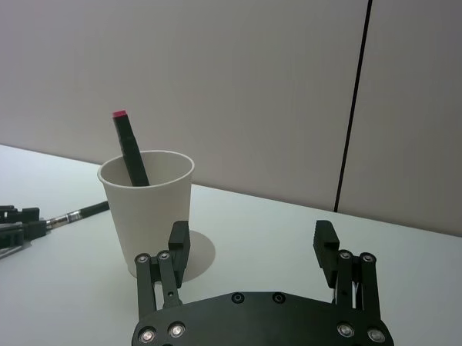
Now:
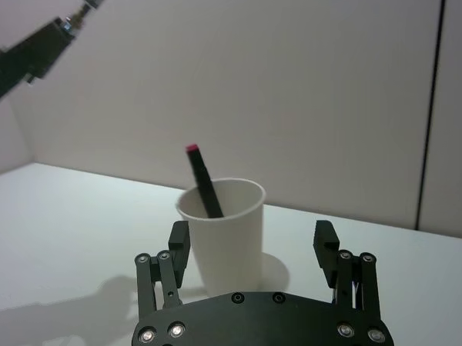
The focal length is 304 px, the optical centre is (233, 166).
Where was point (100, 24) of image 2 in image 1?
out of view
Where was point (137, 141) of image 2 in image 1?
[60, 110]
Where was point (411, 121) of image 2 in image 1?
[337, 108]
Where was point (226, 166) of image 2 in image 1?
[158, 143]
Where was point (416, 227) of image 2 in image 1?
[336, 209]
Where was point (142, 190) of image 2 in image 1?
[63, 164]
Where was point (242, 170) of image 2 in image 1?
[174, 148]
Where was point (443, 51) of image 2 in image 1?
[368, 46]
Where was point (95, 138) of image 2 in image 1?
[8, 103]
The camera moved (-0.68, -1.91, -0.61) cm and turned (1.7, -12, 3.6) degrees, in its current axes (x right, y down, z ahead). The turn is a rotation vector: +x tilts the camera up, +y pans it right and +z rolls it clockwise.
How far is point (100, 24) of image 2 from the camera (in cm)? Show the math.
Match in image 1: out of view, so can't triangulate
Estimated depth ≈ 54.8 cm
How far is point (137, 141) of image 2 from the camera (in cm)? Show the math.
Match in image 1: (60, 110)
Lens distortion: small
With the camera's turn undone = (60, 110) rotated by (-1.7, 12, -3.6) degrees = (134, 132)
Disparity in y = 132 - 141 = -9 px, too small to triangulate
Estimated depth ≈ 62.0 cm
